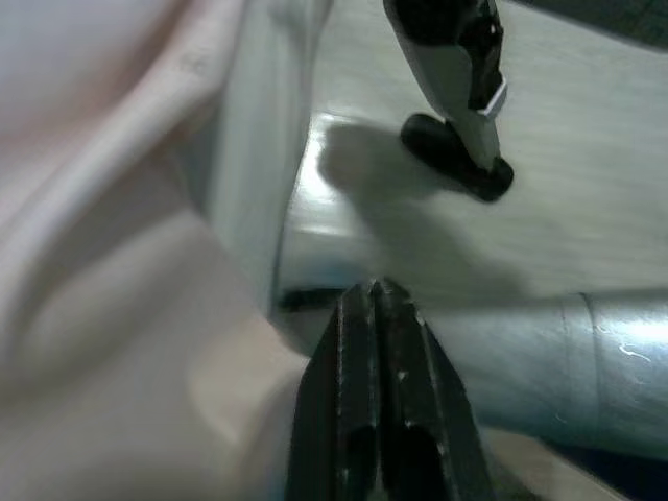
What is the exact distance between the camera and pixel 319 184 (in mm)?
736

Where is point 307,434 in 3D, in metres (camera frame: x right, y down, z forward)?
(-0.005, 0.031, 0.069)

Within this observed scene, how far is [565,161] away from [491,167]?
0.610 ft

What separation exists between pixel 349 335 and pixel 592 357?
0.17 metres

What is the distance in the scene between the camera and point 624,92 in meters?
0.84

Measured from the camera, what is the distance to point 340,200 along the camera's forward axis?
2.425 feet

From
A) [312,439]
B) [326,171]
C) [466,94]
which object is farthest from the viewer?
[326,171]

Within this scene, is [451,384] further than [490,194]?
No

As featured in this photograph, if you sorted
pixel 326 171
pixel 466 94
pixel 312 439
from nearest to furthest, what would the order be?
pixel 312 439 → pixel 466 94 → pixel 326 171

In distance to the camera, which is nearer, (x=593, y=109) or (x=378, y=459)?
(x=378, y=459)

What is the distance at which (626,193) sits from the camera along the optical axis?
2.692 ft

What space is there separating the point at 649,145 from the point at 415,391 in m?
1.01

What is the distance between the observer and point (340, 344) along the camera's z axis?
81 millimetres

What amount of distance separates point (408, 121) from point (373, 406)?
29.58 inches

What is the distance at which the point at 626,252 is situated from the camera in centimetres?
80.9

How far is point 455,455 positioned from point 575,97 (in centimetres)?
95.7

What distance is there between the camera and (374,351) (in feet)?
0.26

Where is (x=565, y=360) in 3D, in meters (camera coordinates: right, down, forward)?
(0.111, 0.055, 0.202)

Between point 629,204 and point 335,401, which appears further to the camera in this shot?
point 629,204

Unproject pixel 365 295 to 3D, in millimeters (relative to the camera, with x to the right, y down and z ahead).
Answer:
(7, 11, 98)

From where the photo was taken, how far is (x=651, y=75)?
85.5cm

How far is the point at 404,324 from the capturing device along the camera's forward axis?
8.5 cm
